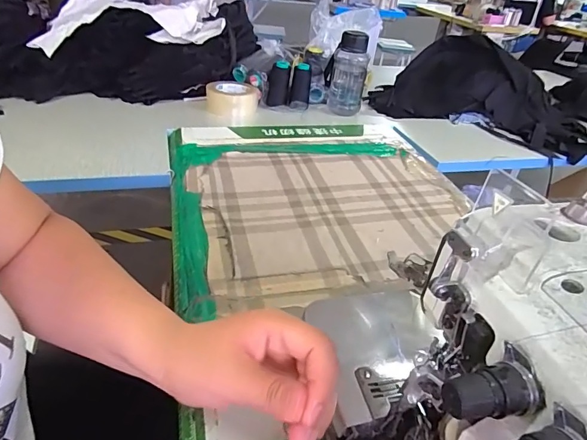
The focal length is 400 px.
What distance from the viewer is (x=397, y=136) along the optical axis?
97.5cm

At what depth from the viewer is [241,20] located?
109.2 cm

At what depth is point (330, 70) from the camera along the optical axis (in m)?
1.09

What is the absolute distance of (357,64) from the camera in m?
1.02

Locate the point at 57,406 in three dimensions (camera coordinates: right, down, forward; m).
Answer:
(-0.335, 0.265, 0.574)

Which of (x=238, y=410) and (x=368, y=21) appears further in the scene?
(x=368, y=21)

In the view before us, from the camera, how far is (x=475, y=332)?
0.21 meters

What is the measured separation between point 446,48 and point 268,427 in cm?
126.8

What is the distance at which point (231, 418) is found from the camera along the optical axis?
361 mm

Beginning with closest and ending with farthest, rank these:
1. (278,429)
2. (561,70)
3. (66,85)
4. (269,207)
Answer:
1. (278,429)
2. (269,207)
3. (66,85)
4. (561,70)

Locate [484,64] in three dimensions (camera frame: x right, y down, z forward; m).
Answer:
(0.561, -0.457, 1.189)

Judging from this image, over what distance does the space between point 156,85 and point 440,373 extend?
0.96 meters

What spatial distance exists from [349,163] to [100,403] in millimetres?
592

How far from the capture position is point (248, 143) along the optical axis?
849mm

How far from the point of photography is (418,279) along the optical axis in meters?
0.38

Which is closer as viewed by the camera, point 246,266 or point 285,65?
point 246,266

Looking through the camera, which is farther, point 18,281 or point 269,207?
point 269,207

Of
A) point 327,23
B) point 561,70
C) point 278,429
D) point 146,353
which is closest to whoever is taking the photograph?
point 146,353

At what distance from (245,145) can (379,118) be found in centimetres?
41.6

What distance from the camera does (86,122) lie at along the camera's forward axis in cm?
97.5

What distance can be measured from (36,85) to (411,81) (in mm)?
999

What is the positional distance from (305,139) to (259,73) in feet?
0.81

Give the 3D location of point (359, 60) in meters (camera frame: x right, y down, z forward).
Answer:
(0.164, -0.395, 1.004)
